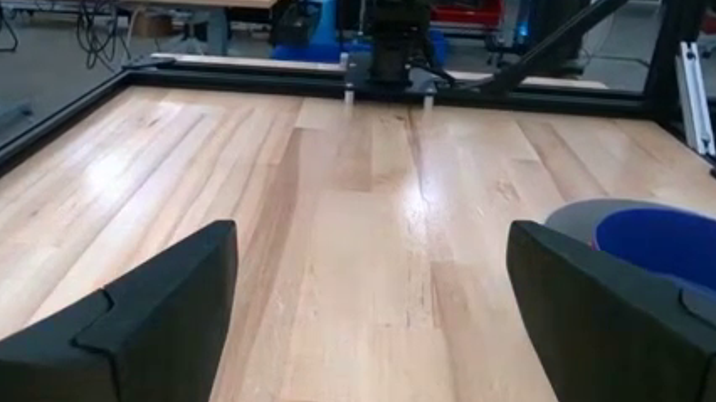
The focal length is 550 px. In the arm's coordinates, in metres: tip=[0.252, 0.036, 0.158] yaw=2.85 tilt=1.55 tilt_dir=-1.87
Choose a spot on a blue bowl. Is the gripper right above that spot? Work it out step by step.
Blue bowl: pixel (676, 243)
Where the gripper would land: below the picture
Gap right in the picture ~ 0.226 m
Gap up in the picture ~ 0.215 m
Picture right, in the arm's axes = (cos(yaw), sin(yaw)) = (cos(2.85), sin(2.85)) = (-0.958, 0.287)
Picture up, in the arm's axes = (-sin(yaw), cos(yaw)) = (-0.287, -0.958)
Move = gap right * picture right + gap up * picture up = 0.226 * (-0.958, 0.287) + 0.215 * (-0.287, -0.958) = (-0.278, -0.141) m
Target = tip + move = (0.252, 0.036) + (-0.278, -0.141) = (-0.026, -0.105) m
Length of the move = sqrt((-0.278)**2 + (-0.141)**2) = 0.312 m
Lined up (within 0.02 m)? 0.312 >= 0.02, so no
